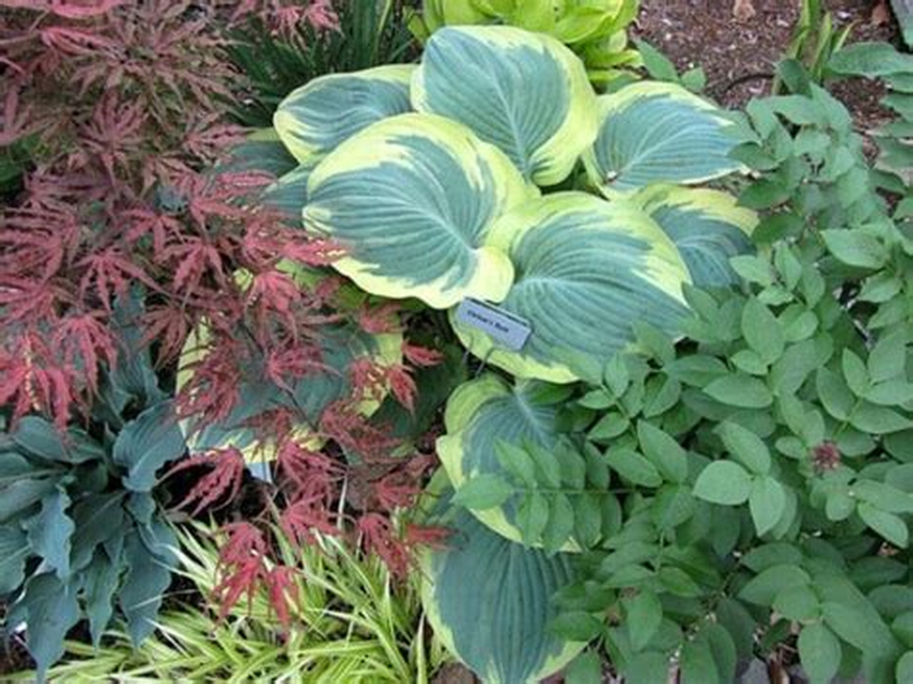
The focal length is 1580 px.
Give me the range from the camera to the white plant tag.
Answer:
Close to 1.73 m.
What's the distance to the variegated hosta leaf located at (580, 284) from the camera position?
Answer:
Somewhere near 1.77 m.
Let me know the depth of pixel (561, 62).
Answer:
Depth: 1.94 m.
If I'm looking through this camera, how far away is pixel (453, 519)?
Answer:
1.79 m.
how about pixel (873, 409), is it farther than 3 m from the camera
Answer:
no
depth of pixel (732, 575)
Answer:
Its depth is about 1.56 m.
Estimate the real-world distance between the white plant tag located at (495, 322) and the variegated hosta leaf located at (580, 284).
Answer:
I get 0.11 m.
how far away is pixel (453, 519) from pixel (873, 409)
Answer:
roughly 0.53 m
